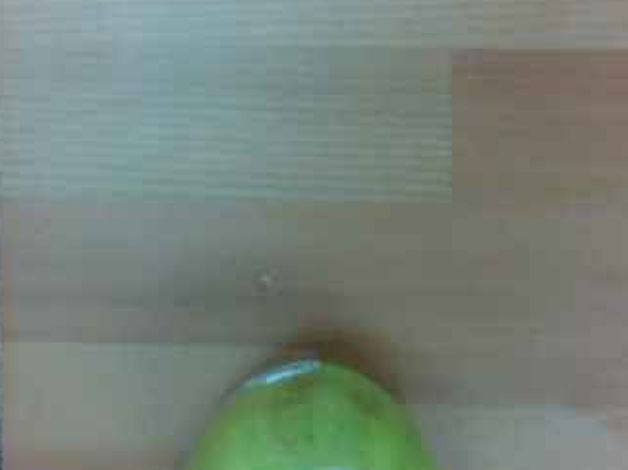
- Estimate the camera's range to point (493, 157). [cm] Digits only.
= 31.5
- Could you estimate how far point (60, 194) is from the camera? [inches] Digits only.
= 12.7
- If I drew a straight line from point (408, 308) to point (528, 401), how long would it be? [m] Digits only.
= 0.041
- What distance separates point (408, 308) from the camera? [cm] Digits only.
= 32.6
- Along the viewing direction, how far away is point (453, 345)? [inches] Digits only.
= 12.9
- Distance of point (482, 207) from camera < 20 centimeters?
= No
